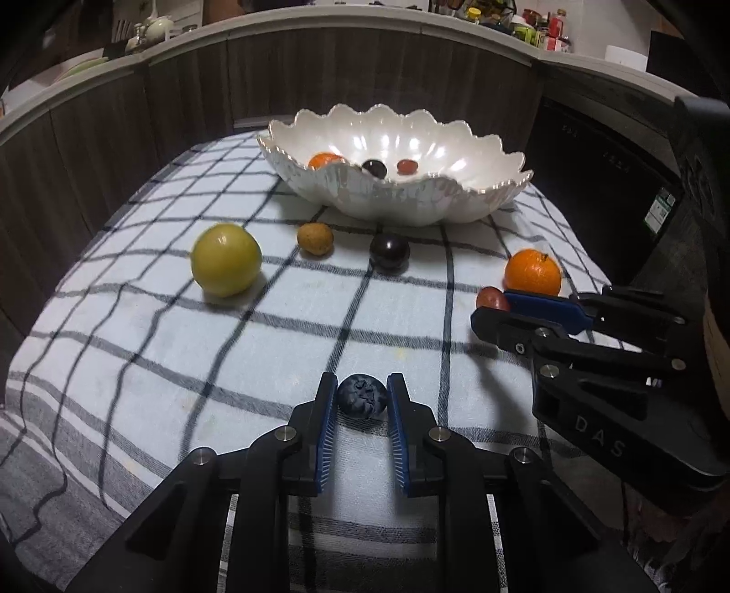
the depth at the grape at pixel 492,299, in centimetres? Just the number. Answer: 14.3
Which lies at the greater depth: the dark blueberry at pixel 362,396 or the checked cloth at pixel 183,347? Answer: checked cloth
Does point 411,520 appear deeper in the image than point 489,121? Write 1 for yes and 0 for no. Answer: 0
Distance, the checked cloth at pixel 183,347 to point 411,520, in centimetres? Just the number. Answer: 15.7
